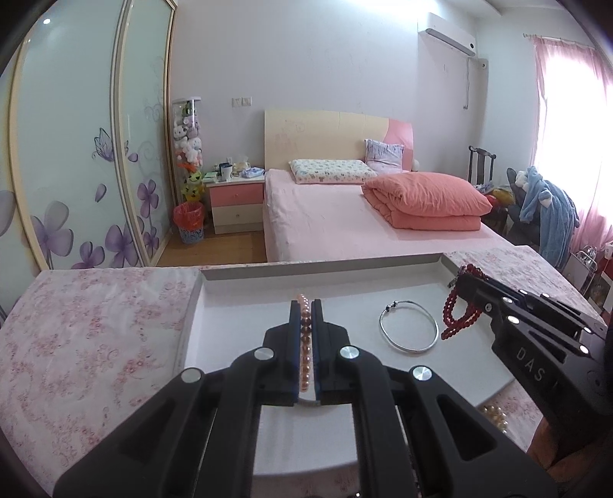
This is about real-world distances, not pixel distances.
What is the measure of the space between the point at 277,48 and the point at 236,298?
2.218m

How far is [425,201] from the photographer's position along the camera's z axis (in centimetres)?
105.9

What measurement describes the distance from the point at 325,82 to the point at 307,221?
1.507 m

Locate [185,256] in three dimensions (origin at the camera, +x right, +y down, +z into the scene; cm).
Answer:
(-91.0, 5.1, 162.4)

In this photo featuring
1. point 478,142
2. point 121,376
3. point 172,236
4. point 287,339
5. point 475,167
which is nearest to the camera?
point 287,339

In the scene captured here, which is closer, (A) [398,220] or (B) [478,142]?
(A) [398,220]

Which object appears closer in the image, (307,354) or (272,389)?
(272,389)

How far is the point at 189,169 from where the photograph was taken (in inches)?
68.17

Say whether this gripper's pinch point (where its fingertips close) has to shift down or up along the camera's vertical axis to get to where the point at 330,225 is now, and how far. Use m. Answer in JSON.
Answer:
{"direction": "up", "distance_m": 0.152}

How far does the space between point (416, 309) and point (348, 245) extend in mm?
754

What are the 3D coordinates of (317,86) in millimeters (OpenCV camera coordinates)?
(107, -1476, 1756)

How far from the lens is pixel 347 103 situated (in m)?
1.881

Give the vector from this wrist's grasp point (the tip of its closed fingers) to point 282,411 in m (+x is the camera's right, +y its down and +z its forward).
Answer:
(-0.018, 0.090, 0.019)

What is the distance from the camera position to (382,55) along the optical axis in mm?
1641

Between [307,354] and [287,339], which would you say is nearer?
[287,339]

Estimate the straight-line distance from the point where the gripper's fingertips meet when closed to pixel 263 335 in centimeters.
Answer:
10.7

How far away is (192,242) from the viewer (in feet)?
5.805

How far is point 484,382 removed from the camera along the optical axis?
0.154 metres

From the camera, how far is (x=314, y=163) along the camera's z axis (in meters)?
1.834

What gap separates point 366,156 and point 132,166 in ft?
6.403

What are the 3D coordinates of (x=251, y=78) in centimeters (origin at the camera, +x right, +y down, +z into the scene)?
(-47.1, -149.0, 161.5)

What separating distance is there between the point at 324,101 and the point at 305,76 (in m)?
0.304

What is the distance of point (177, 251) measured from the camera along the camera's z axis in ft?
5.510

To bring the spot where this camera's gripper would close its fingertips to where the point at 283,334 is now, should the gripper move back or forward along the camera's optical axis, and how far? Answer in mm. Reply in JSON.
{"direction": "back", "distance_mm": 39}

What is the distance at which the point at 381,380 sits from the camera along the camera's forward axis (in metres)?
0.063

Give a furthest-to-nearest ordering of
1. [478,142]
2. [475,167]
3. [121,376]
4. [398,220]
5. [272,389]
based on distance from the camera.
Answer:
[478,142] > [475,167] > [398,220] > [121,376] > [272,389]

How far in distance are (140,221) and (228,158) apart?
0.998 m
